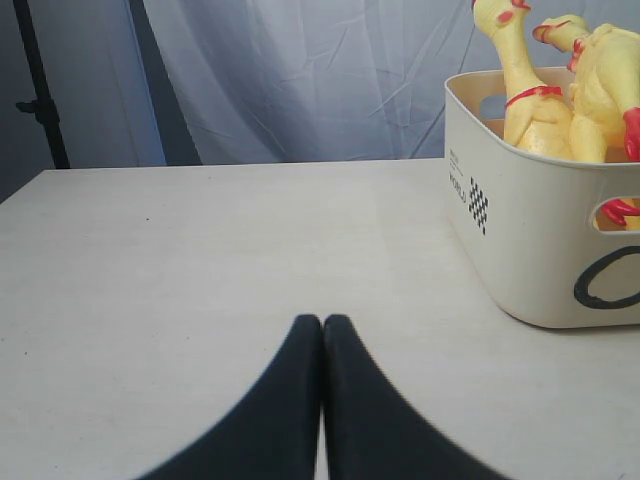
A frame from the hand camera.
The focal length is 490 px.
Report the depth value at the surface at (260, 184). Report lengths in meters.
0.643 meters

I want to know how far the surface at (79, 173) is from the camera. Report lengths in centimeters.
69.7 centimeters

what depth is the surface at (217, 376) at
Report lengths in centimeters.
36.4 centimeters

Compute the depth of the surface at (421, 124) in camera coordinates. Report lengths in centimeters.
78.9 centimeters

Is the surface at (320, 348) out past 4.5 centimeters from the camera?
yep

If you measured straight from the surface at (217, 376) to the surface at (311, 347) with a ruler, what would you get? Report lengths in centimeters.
29.1 centimeters

